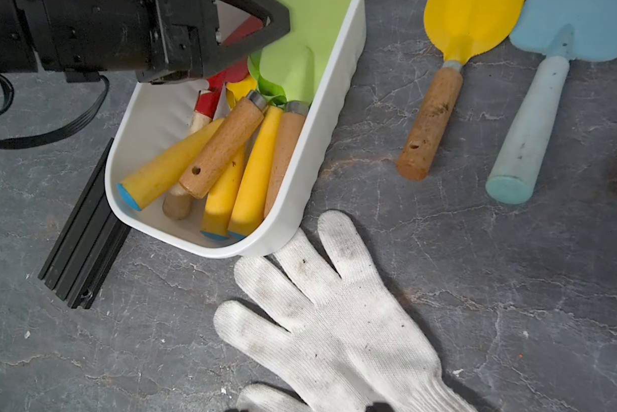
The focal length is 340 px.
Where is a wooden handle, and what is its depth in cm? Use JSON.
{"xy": [425, 136], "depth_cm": 23.2}
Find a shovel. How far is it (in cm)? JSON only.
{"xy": [576, 22], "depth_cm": 23.8}
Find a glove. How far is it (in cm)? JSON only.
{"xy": [348, 348], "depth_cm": 24.4}
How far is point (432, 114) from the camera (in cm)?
23.7
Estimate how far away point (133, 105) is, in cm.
28.0
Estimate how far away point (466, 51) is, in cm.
26.0
